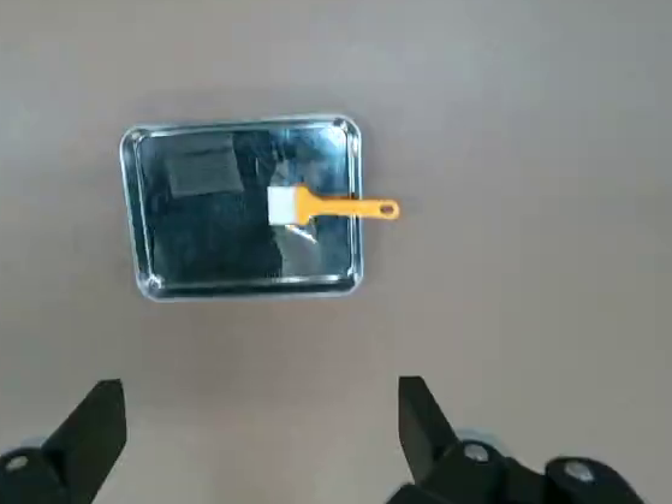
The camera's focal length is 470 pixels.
### Determine the axial distance between the fingertips and the orange-handled brush. [inches]
14.7 in

### What vertical jog, in the gripper's frame, puts the fingertips in line with the orange-handled brush in inches?
up 0.9 in

### Is the orange-handled brush further left than the gripper is? Yes or no?
no

